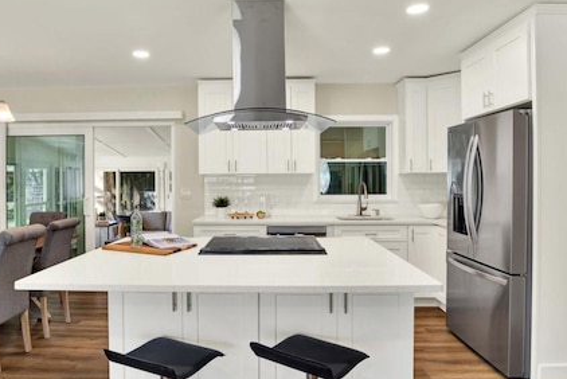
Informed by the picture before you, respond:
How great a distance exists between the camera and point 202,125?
279 centimetres

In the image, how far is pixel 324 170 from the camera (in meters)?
5.03

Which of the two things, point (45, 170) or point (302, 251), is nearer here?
point (302, 251)

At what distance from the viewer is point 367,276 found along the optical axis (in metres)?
1.86

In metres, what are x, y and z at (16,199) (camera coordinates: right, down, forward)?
(-3.32, 0.12, 5.03)

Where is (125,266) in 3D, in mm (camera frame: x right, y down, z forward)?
(-770, 375, 2001)

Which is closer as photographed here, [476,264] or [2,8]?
[2,8]

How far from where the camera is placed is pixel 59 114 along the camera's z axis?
4833 mm

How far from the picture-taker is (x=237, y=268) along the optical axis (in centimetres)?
200

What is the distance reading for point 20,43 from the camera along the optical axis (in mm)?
3301

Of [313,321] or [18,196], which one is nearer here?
[313,321]

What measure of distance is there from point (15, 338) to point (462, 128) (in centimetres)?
403

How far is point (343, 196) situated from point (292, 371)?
3079 millimetres

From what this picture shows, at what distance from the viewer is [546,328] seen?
2.78 metres

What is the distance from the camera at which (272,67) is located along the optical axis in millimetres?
2640

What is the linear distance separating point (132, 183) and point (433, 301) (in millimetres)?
4053

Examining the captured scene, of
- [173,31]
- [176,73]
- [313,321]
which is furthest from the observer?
[176,73]

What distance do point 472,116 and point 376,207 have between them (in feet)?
5.68

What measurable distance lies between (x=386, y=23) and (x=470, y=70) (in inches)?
36.3

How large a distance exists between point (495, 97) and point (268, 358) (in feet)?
8.41

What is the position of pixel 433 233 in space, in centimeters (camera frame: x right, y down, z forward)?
(148, 43, 428)

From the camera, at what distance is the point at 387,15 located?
2935 millimetres

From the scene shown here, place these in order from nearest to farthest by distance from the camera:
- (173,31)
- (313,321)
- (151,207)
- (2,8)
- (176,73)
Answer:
(313,321) → (2,8) → (173,31) → (176,73) → (151,207)
